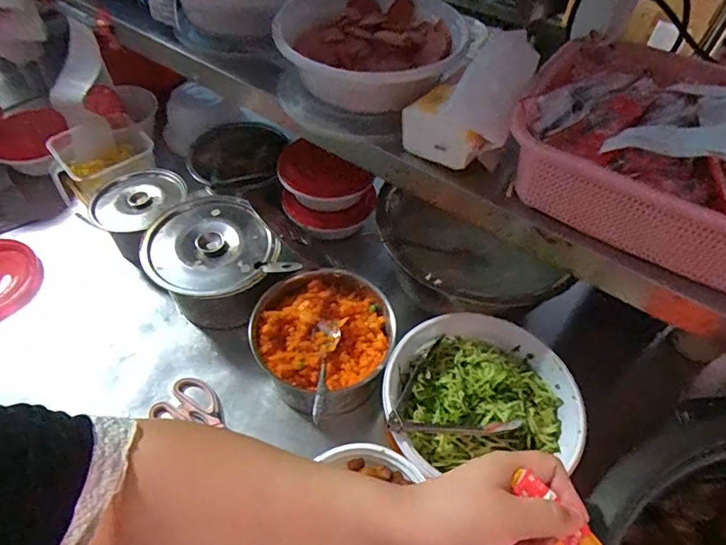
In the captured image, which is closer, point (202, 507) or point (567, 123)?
point (202, 507)

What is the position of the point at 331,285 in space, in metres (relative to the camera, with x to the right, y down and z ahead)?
(-0.047, 0.019, 0.710)

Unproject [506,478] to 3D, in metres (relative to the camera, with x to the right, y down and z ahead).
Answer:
(0.104, 0.148, 0.346)

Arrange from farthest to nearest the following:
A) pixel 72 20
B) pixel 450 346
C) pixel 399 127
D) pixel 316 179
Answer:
1. pixel 72 20
2. pixel 316 179
3. pixel 450 346
4. pixel 399 127

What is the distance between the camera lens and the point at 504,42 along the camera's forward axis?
50.1 cm

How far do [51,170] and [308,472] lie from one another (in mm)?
932

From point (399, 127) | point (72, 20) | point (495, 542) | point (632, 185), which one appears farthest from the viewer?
point (72, 20)

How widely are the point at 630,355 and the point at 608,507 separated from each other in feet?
1.778

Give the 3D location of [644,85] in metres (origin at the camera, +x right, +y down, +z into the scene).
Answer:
(0.325, -0.216, 0.552)

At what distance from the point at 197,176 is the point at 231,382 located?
43.6 cm

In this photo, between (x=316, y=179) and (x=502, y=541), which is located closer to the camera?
(x=502, y=541)

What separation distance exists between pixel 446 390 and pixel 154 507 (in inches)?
15.04

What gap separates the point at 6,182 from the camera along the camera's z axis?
3.436 feet

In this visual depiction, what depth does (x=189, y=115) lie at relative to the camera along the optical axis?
1017 mm

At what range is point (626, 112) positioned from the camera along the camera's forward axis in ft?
1.690

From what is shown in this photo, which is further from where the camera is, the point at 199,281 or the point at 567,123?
the point at 199,281

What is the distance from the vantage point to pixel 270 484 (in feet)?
1.124

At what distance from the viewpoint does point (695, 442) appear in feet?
1.328

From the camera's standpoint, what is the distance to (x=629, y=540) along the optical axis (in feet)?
1.386

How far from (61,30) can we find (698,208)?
4.686ft

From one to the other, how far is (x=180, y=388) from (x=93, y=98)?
2.143ft

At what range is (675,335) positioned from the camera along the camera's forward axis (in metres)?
0.798

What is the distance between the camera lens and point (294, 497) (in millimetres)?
335
